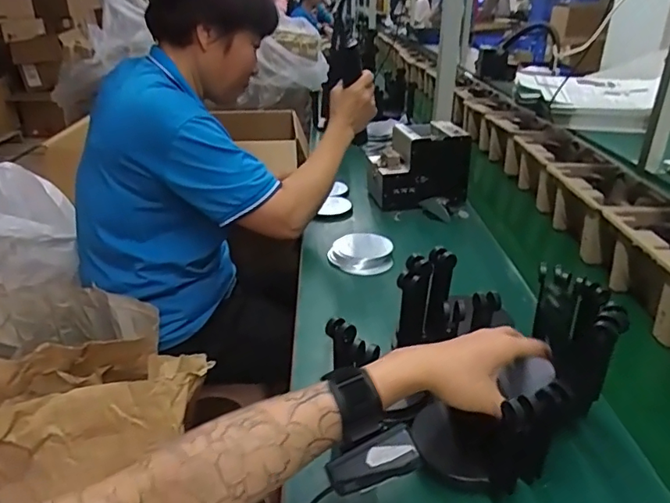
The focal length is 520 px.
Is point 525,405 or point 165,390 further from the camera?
point 165,390

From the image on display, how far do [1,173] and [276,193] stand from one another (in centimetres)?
75.4

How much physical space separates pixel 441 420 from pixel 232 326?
0.604 metres

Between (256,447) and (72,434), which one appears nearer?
(256,447)

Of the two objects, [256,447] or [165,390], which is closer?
[256,447]

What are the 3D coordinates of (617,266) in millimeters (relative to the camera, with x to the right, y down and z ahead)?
(425, 23, 786)

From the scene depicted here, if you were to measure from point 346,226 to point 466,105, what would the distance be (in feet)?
2.904

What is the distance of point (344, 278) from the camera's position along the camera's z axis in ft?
2.838

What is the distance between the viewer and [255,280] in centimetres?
115.3

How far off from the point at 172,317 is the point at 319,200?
0.352 metres

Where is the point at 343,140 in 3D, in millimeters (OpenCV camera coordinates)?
(15, -207, 974)

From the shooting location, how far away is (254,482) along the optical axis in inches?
14.82

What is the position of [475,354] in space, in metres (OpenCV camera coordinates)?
(0.121, 0.089, 0.451)

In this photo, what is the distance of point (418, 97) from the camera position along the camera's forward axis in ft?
8.017

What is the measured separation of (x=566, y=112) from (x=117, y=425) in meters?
1.716

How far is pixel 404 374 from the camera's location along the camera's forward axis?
0.431m

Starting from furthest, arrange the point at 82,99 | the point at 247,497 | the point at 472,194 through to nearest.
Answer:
the point at 82,99 > the point at 472,194 > the point at 247,497

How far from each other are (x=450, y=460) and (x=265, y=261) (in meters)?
0.723

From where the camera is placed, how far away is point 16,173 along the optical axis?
47.69 inches

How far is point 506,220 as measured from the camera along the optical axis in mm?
1367

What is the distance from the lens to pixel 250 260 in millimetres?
1141

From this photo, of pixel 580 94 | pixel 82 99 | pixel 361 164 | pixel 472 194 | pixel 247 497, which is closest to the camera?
pixel 247 497

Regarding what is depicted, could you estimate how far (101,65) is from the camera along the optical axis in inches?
86.40
